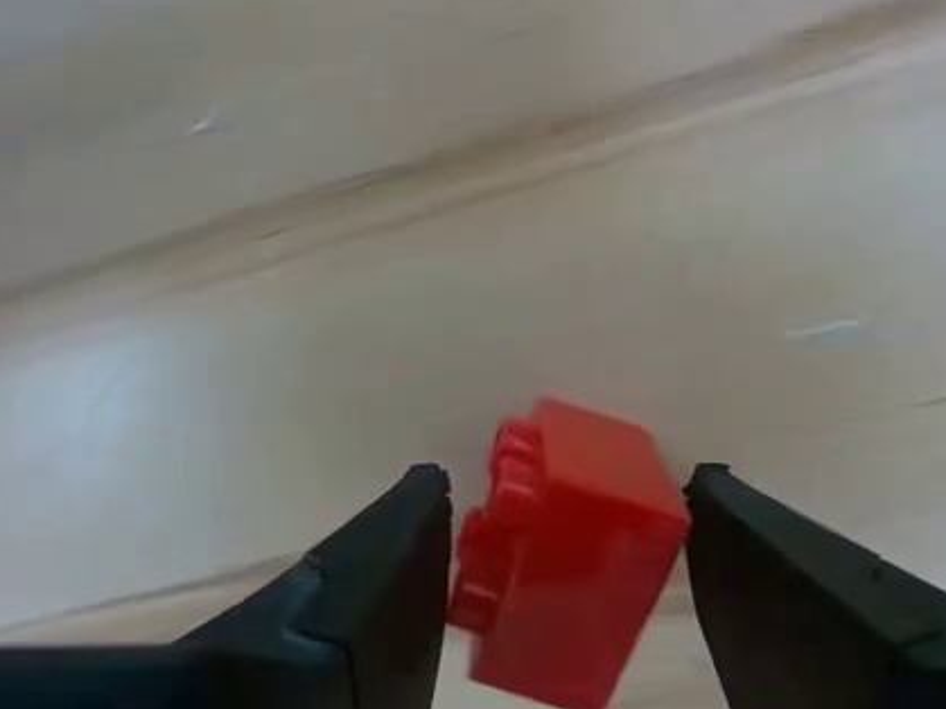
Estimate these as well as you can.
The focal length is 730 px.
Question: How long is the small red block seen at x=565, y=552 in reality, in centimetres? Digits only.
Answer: 4.3

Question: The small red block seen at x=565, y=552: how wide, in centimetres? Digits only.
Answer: 2.7

